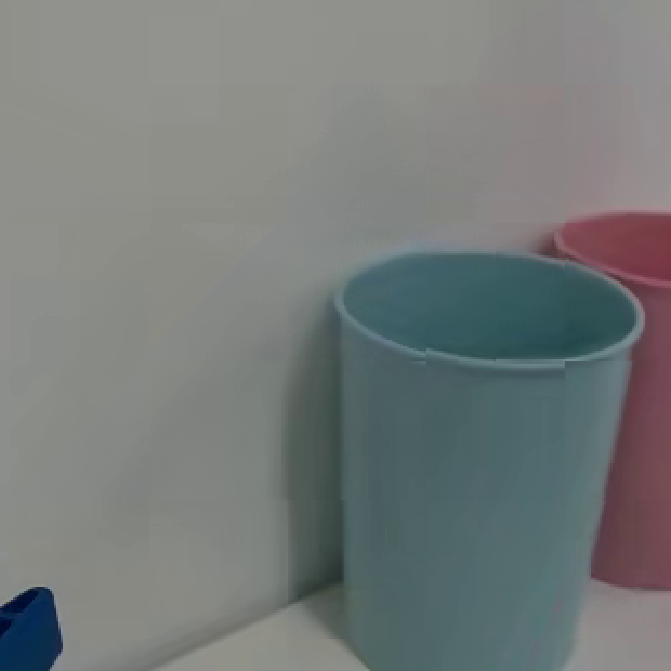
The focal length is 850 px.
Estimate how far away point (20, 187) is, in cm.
37.6
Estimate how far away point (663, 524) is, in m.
0.553
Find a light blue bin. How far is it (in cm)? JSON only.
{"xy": [479, 431], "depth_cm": 40.8}
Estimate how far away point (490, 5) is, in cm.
49.8
